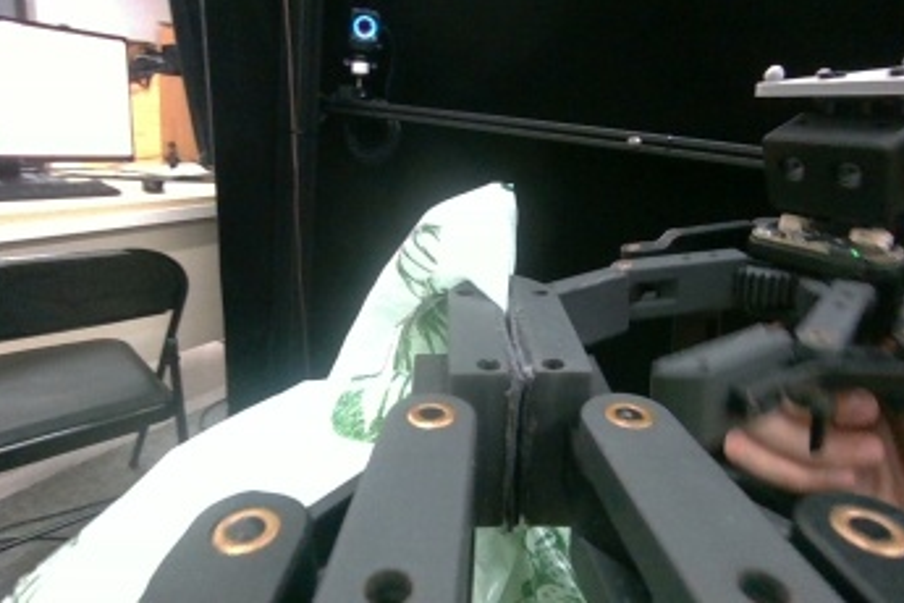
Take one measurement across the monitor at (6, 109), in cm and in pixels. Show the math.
Physical size: about 39.2 cm
Edge pixels: (1, 174), (15, 23)
Size in the image = sqrt((15 - 1)^2 + (174 - 23)^2) = 152 px
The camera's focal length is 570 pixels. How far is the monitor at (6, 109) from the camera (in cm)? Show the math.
Depth = focal length * physical size / size in the image = 570 * 39.2 / 152 = 147.0 cm
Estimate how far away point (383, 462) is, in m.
0.06
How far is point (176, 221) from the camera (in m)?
1.63
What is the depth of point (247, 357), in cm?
156.4
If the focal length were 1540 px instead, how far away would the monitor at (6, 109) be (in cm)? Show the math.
Depth = focal length * physical size / size in the image = 1540 * 39.2 / 152 = 397.2 cm
